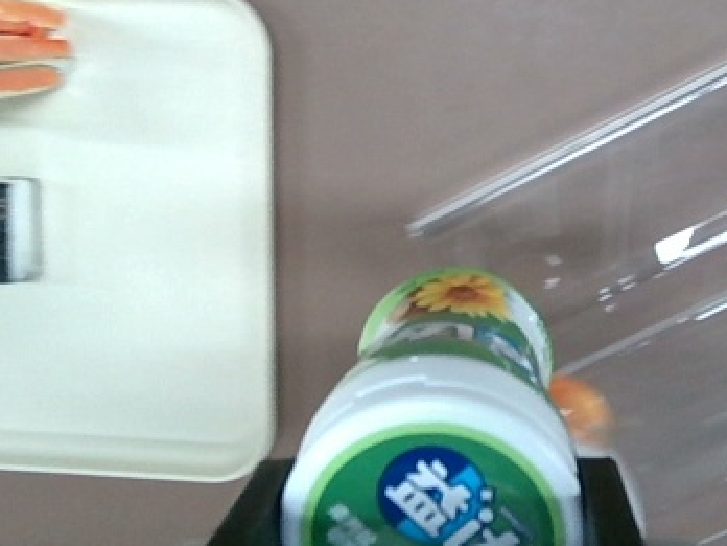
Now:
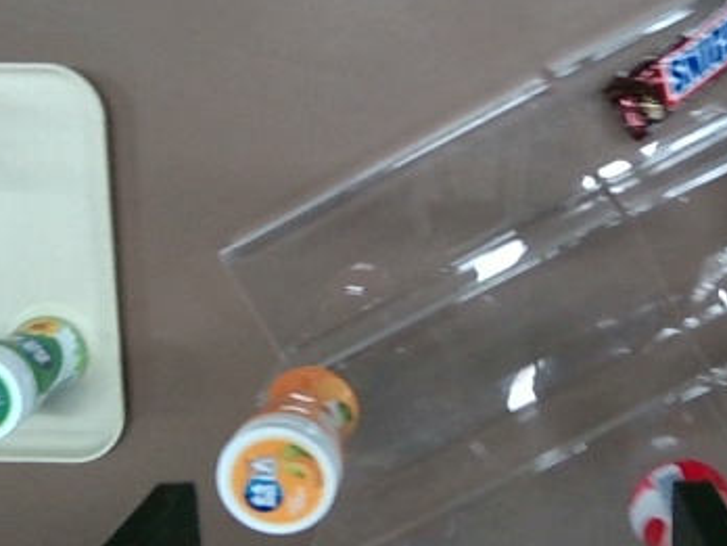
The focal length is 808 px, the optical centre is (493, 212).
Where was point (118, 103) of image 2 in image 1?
[285, 38]
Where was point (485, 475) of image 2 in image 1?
[713, 518]
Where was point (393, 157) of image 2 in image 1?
[624, 116]
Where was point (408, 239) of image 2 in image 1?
[636, 219]
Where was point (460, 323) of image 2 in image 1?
[695, 326]
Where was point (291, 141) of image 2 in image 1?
[497, 91]
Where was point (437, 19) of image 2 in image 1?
out of view
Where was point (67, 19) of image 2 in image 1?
out of view
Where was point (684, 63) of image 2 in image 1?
out of view
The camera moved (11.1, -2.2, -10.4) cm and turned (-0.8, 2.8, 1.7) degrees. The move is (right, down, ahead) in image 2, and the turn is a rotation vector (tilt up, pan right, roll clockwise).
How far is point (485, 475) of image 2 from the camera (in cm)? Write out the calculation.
Match in image 1: (713, 518)
Lens distortion: small
With the camera's turn undone = (713, 518) rotated by (0.8, -2.8, -1.7) degrees = (679, 496)
Disparity in x = 679 - 485 = 194 px
Pixels from centre = 679 - 493 = 186 px
Depth = (focal length · move right - pixels from centre · move ahead) / disparity = (808 · 11.1 - 186 · (-10.4)) / 194 = (8968.8 - (-1934.4)) / 194 = 10903.2 / 194 = 56.2 cm
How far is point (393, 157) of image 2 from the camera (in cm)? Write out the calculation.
Match in image 1: (624, 116)
Lens distortion: small
With the camera's turn undone = (624, 116) rotated by (0.8, -2.8, -1.7) degrees = (581, 102)
Disparity in x = 581 - 393 = 188 px
Pixels from centre = 581 - 493 = 88 px
Depth = (focal length · move right - pixels from centre · move ahead) / disparity = (808 · 11.1 - 88 · (-10.4)) / 188 = (8968.8 - (-915.2)) / 188 = 9884 / 188 = 52.6 cm
